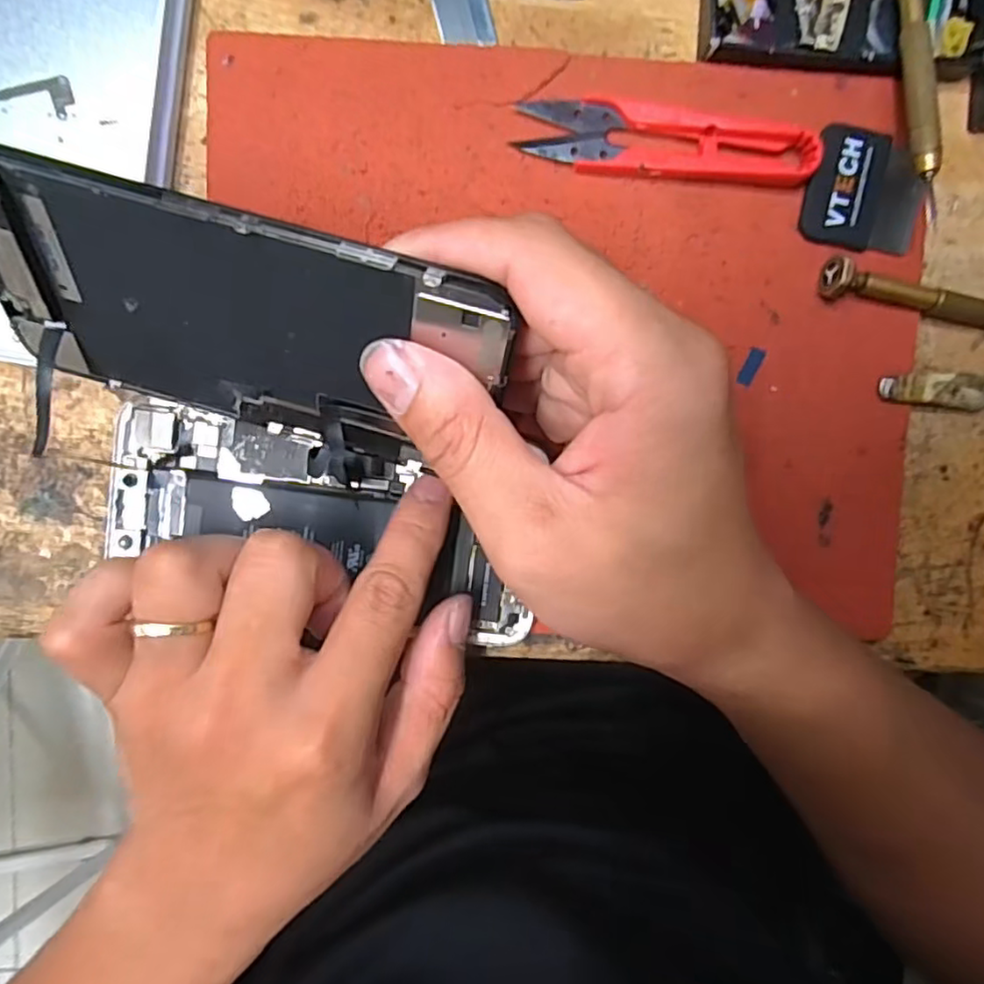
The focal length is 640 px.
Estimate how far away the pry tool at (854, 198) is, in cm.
22.6
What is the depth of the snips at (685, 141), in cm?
22.0
